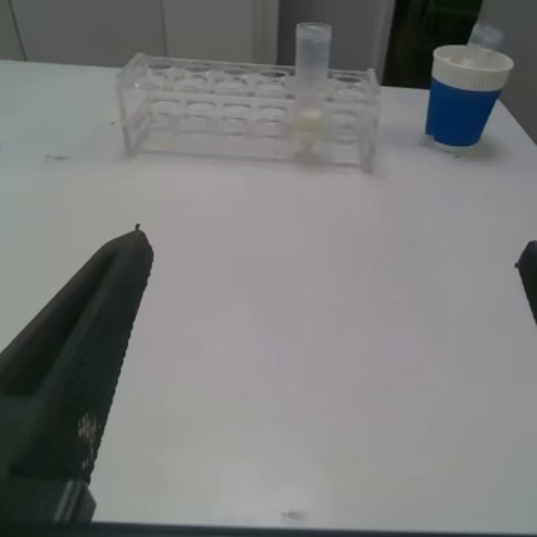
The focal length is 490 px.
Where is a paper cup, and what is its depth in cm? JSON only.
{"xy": [472, 69], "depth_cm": 45.3}
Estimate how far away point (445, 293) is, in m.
0.341
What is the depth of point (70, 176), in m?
0.434
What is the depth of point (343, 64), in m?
1.228
